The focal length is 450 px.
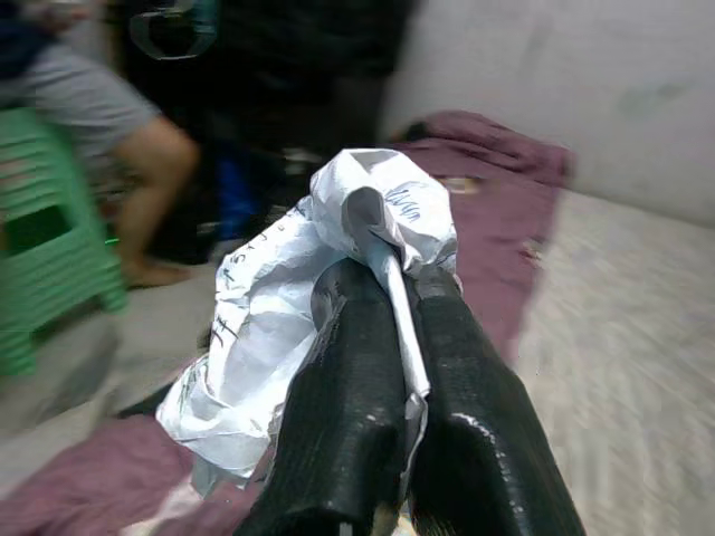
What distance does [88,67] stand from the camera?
94.6 cm

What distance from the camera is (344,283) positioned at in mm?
83

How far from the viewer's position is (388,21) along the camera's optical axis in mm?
1039

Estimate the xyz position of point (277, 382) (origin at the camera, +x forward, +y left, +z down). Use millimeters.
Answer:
(109, 19, 28)

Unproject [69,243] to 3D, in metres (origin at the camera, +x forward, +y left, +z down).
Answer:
(1.018, 0.640, -0.048)

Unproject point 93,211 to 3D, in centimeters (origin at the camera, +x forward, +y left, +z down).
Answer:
(105.8, 61.1, -12.5)

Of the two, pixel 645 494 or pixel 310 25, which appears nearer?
pixel 645 494

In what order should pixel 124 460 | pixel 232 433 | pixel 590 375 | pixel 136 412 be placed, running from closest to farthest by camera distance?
pixel 232 433
pixel 124 460
pixel 136 412
pixel 590 375

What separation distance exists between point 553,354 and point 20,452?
0.997m

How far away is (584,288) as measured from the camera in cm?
87.2

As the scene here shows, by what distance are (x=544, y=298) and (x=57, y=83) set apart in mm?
1029

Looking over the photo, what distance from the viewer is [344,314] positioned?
70 millimetres

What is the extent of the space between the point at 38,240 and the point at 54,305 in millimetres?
159

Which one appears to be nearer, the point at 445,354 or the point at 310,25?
the point at 445,354

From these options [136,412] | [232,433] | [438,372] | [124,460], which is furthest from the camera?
[136,412]

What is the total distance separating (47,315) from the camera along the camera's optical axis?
3.358ft

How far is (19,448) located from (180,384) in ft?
3.457

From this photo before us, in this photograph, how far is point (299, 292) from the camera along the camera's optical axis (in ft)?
0.384

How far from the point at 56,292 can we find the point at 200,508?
0.862m

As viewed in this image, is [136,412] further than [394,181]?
Yes

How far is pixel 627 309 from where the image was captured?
2.743 feet

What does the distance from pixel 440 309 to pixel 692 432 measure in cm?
72.3

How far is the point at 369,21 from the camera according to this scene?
3.319 feet
